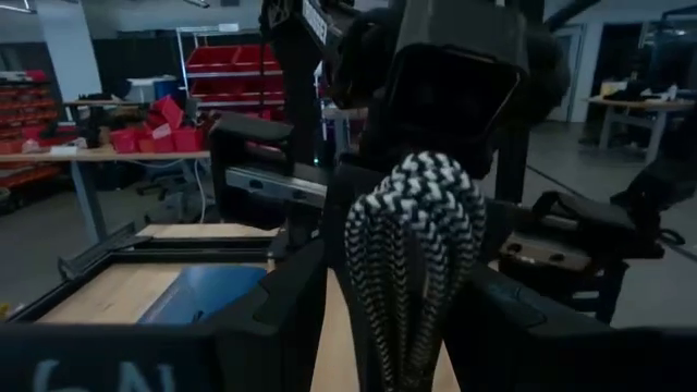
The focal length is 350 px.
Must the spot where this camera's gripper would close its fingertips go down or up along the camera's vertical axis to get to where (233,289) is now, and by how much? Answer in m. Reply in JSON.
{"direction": "down", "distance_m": 0.043}

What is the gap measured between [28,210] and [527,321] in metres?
5.042

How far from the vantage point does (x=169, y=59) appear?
4659 mm

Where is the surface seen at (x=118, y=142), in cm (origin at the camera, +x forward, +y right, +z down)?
(221.8, -147.9, -36.5)

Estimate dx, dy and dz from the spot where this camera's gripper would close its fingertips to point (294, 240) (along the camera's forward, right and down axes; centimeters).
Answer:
(54.9, -11.6, 5.6)

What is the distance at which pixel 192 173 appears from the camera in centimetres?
334.0

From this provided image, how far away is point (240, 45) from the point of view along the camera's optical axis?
14.876 ft

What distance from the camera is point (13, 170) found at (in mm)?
3902

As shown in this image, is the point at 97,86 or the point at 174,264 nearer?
the point at 174,264

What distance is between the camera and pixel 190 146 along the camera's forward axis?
2178 millimetres

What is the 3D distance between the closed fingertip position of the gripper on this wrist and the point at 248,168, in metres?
0.086

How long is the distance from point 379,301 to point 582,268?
12.8 centimetres

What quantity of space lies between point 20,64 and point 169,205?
3015 mm

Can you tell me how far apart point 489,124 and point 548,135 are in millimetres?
6219

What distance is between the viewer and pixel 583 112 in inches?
211.05

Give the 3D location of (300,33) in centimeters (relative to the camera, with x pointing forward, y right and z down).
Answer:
(45.3, -6.6, -21.5)

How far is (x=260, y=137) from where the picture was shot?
0.501 ft

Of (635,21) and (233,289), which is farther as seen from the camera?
(635,21)

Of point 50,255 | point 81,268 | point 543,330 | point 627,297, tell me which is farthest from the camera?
point 50,255

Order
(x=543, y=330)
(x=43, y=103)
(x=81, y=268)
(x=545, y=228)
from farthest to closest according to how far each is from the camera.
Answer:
(x=43, y=103), (x=81, y=268), (x=545, y=228), (x=543, y=330)

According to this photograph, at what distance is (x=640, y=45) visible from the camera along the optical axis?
16.098ft

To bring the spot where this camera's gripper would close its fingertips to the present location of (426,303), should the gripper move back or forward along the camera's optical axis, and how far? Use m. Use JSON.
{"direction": "back", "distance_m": 0.040}

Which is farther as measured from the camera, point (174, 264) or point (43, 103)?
point (43, 103)

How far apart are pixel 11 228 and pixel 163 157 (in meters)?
2.404

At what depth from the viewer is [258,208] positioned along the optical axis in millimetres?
175

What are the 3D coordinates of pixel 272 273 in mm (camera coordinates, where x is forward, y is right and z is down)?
(80, -18, 17)

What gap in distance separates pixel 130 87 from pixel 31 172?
1.483m
